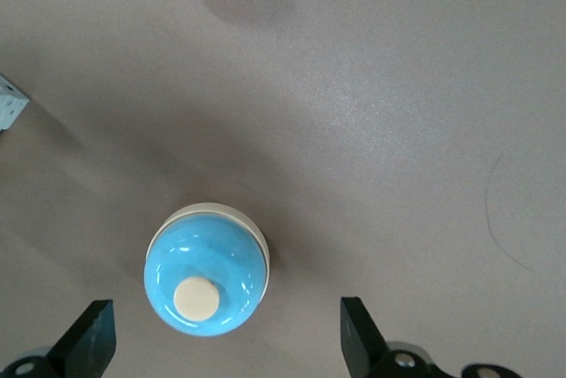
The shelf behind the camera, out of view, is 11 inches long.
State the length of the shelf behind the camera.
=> The shelf is 11 inches long.
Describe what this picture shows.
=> A round, glossy blue object with a cream knob and rim sits on a plain greyish surface, with two black gripper fingers at the bottom edge and part of a white object at the left edge.
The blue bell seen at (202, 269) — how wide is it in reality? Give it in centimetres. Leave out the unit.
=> 5.8
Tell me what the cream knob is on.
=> The round blue object.
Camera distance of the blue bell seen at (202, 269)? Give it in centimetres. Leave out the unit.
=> 16.8
